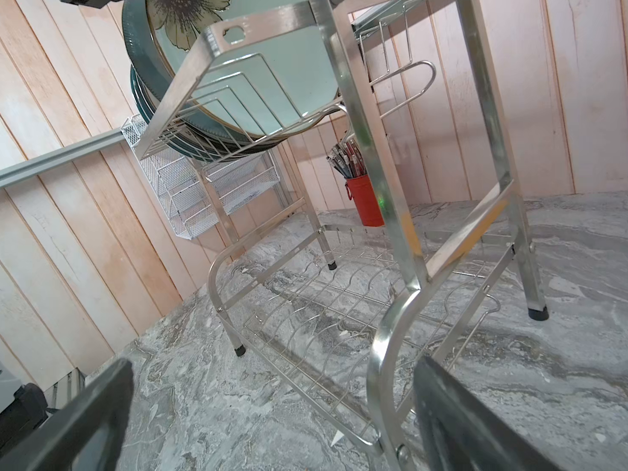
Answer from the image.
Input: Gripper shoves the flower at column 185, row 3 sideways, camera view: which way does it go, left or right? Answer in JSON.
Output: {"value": "left"}
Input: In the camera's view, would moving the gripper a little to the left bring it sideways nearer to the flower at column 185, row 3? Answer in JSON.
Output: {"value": "yes"}
